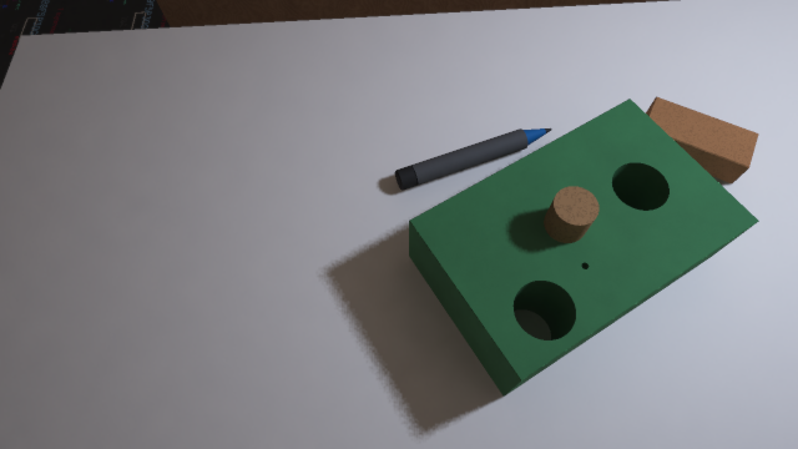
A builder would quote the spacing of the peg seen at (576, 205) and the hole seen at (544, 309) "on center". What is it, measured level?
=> about 63 mm
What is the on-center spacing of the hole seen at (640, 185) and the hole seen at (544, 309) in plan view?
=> about 119 mm
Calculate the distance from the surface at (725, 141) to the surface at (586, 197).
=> about 182 mm
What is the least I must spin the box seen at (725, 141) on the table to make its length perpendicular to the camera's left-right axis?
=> about 59 deg
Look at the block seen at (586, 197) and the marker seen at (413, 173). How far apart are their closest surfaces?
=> about 30 mm
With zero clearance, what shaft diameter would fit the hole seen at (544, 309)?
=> about 39 mm
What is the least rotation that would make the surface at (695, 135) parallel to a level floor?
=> about 0 deg
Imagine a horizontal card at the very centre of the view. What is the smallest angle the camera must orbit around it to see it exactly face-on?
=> about 27 deg
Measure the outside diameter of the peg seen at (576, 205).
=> about 28 mm
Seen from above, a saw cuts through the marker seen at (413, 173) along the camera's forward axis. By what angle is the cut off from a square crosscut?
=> about 21 deg
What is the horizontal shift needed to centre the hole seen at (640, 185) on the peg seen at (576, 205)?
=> about 64 mm
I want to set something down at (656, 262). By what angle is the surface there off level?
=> about 0 deg
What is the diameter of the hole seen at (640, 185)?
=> about 39 mm
